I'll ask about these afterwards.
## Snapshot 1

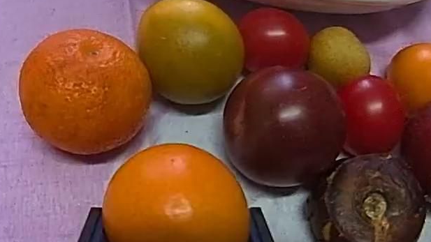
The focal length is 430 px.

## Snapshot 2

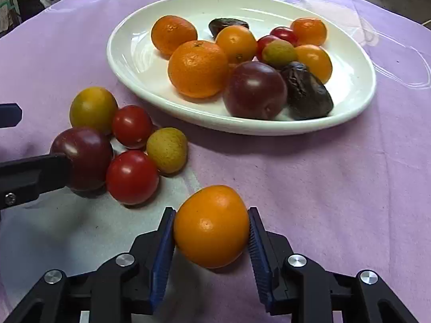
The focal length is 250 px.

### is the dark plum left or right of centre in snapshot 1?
Right

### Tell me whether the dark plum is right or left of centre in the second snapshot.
Left

